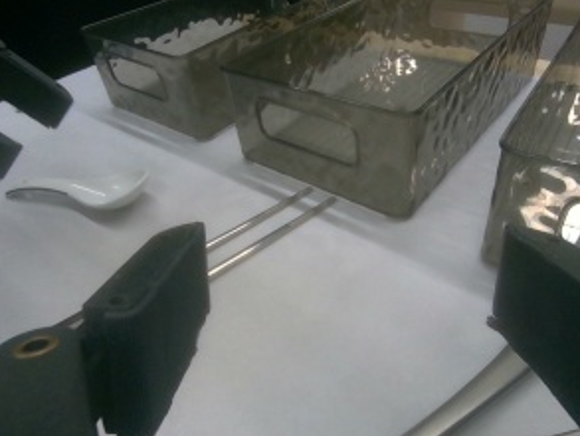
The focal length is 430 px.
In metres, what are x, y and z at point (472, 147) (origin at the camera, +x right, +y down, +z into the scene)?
(0.142, -0.054, 0.327)

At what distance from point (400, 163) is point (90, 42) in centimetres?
32.7

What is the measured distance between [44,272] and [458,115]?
0.28 meters

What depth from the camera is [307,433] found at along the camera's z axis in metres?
0.18

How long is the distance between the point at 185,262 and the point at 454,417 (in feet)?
0.48

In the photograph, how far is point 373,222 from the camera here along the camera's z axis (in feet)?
0.91

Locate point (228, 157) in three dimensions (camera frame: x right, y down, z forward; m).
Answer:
(-0.050, -0.050, 0.358)

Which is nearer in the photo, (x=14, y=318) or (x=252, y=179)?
(x=14, y=318)

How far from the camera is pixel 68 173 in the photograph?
0.37 meters

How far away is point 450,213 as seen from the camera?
274 millimetres

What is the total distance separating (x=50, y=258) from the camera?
11.39 inches

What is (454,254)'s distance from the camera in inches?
9.71

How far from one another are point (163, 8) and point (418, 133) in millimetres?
359

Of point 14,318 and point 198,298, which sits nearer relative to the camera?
point 198,298

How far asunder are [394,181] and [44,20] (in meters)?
0.60

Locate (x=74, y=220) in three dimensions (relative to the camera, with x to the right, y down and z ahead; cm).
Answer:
(-15.5, 0.2, 31.7)

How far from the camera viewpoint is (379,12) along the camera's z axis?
0.43m

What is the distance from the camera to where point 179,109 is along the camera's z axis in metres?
0.37

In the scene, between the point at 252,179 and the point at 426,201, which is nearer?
the point at 426,201

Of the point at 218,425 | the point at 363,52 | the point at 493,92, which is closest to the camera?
the point at 218,425

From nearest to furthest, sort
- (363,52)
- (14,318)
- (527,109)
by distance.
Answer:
(527,109), (14,318), (363,52)

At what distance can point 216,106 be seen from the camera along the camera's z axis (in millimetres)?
374

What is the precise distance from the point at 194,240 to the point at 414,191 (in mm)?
195
